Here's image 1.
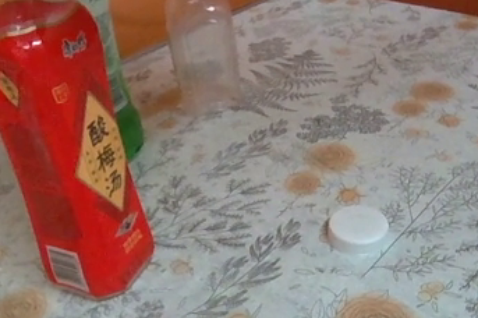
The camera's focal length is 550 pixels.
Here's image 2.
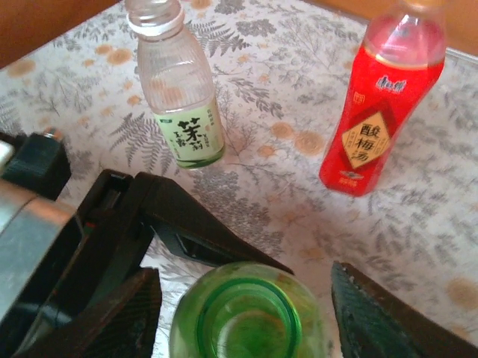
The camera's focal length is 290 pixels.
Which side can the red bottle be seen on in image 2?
Right.
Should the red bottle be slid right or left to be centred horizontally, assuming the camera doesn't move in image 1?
Right.
